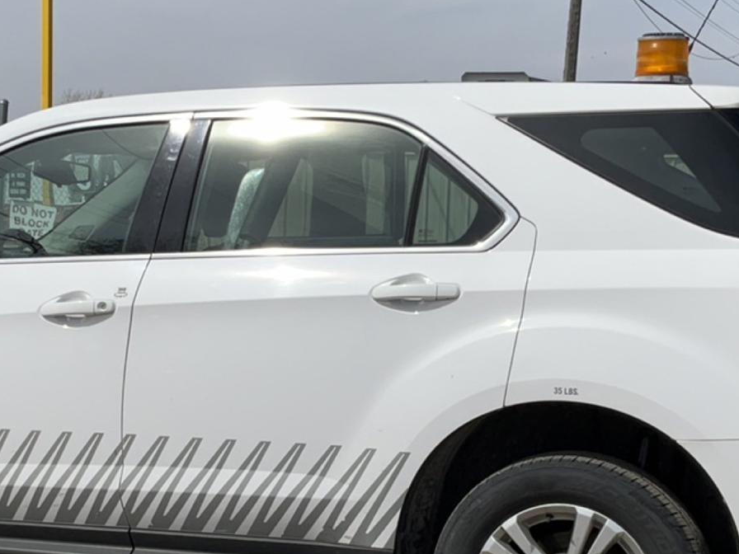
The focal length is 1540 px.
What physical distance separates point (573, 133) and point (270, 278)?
1.00m

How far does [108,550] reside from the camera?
487 centimetres

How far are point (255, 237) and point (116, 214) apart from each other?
510mm

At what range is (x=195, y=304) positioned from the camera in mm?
4789

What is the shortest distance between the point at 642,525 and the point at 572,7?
23810 millimetres

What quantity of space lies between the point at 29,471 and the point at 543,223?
183 centimetres

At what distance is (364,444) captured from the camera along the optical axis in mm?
4597

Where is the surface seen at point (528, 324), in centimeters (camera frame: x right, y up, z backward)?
(45, -14, -445)

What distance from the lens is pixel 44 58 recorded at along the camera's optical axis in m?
20.6

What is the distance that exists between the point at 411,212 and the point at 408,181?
0.10 meters

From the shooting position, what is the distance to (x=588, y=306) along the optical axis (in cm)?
443

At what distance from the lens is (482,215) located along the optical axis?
4.63 metres

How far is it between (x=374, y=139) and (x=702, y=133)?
0.98 meters

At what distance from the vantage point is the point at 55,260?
16.5 ft

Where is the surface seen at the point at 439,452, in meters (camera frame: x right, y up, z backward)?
(0.21, -0.52, -4.57)

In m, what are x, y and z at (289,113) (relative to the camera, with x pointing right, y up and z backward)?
(-0.26, 0.52, -4.96)

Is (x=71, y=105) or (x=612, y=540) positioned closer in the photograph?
(x=612, y=540)

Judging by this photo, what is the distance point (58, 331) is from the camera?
4.92 m

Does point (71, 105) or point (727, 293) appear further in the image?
point (71, 105)

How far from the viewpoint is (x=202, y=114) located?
5.06 metres
